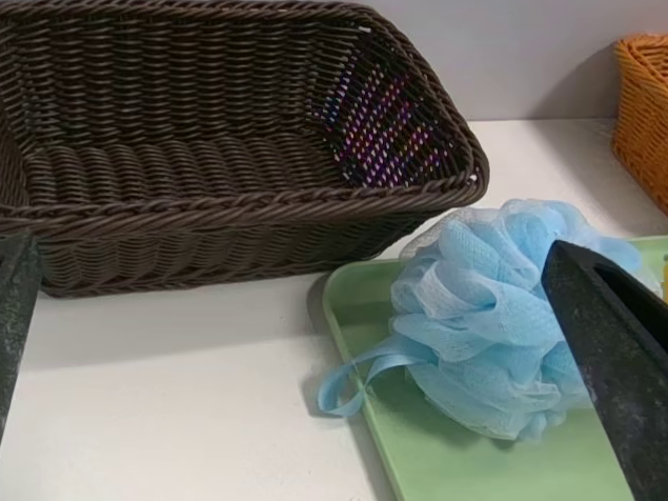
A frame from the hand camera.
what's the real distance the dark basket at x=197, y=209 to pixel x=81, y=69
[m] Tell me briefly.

~0.184 metres

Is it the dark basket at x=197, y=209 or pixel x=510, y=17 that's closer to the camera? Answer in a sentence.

The dark basket at x=197, y=209 is closer to the camera.

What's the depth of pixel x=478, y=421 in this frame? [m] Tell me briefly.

0.364 metres or so.

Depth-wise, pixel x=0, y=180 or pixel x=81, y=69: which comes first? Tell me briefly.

Pixel x=0, y=180.

